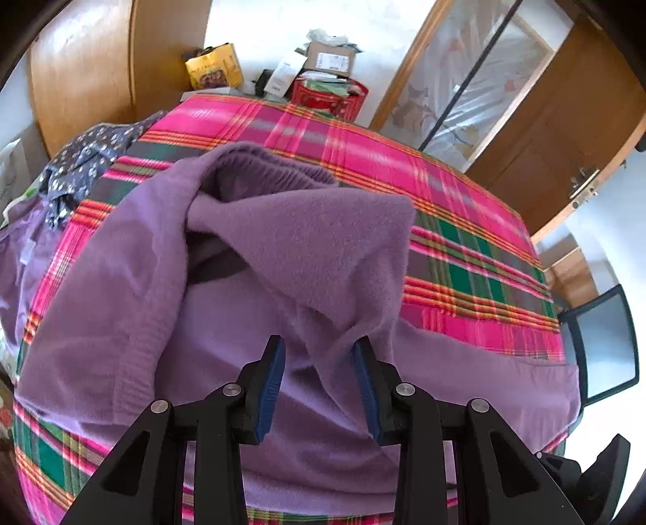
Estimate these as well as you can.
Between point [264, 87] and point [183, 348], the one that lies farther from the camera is point [264, 87].
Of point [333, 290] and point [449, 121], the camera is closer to point [333, 290].
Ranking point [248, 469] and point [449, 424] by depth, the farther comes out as point [248, 469].
